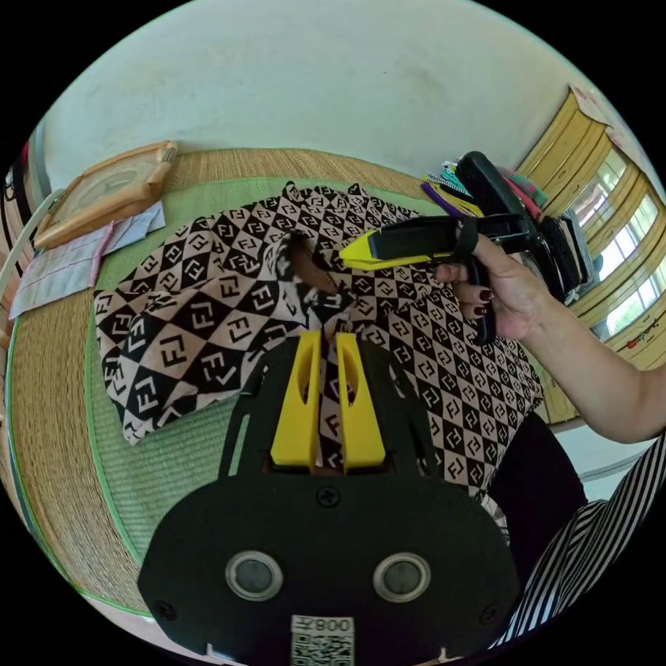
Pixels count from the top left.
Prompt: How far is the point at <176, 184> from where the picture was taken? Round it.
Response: Maybe 34 centimetres.

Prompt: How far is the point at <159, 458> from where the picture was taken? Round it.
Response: Maybe 15 centimetres.

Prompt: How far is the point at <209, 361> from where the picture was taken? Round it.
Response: Maybe 18 centimetres.

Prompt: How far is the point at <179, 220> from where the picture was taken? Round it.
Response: Maybe 30 centimetres.

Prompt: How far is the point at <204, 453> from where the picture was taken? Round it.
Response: Maybe 17 centimetres.

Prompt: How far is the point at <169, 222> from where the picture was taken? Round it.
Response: Maybe 29 centimetres.

